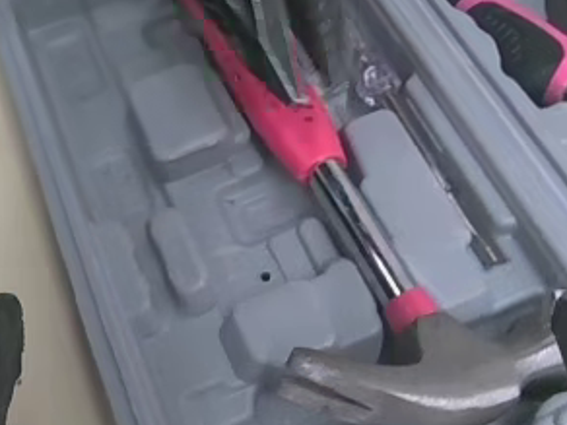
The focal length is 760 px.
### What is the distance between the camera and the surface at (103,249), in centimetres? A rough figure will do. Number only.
20

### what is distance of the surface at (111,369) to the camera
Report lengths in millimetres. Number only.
183

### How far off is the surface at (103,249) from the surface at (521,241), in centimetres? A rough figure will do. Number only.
11

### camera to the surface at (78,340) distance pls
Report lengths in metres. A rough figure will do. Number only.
0.20

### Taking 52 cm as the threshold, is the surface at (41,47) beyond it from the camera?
no

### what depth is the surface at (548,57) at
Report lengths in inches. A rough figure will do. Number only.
9

